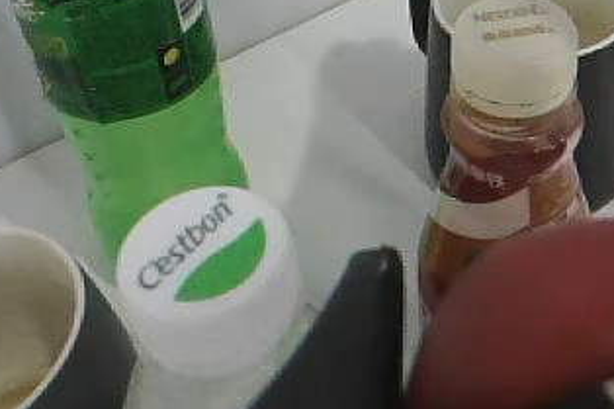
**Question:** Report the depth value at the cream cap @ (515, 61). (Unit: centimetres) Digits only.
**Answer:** 23.5

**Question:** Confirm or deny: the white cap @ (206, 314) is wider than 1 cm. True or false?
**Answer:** true

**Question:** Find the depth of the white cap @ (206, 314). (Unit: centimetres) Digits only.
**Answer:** 16.7

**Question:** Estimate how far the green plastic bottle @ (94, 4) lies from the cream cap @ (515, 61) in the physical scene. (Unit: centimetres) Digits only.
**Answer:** 13.3

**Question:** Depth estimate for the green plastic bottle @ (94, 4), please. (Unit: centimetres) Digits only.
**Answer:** 29.0

